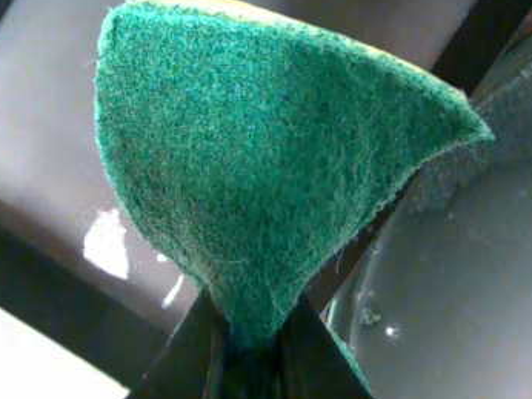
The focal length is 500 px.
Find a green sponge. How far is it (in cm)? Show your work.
Position in the image: (271, 169)
Edges: (135, 225), (343, 36)
Size in pixels = √((343 − 135)² + (225 − 36)²) = 281 px
Physical size ≈ 4.5 cm
Distance from the camera = focal length × physical size ÷ size in pixels = 500 × 4.5 ÷ 281 = 8.0 cm
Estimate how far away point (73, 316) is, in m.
0.207
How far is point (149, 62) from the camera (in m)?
0.076
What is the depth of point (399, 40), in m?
0.219
